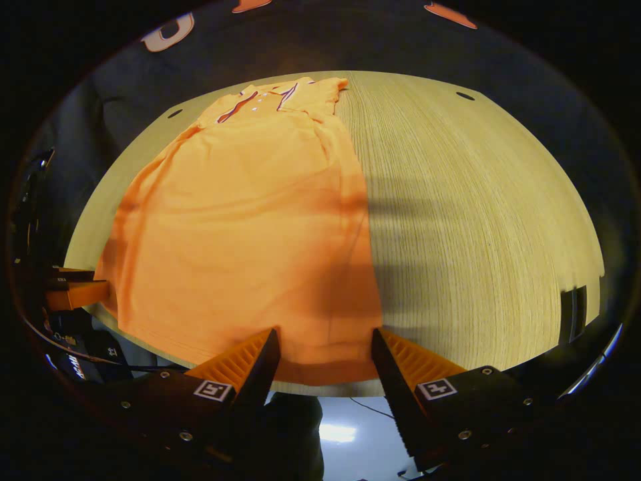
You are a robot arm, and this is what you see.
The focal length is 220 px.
Taking depth into account, what's the distance between the orange polo shirt located at (254,214) and the wooden table located at (473,220)?
Answer: 7.8 inches
The wooden table located at (473,220) — depth?
Answer: 6.2 inches
how far away is the spot at (465,323) from the camera in this shot
Answer: 4.7 inches
What distance is the orange polo shirt located at (254,214) from the camera at?
Answer: 7.0 inches
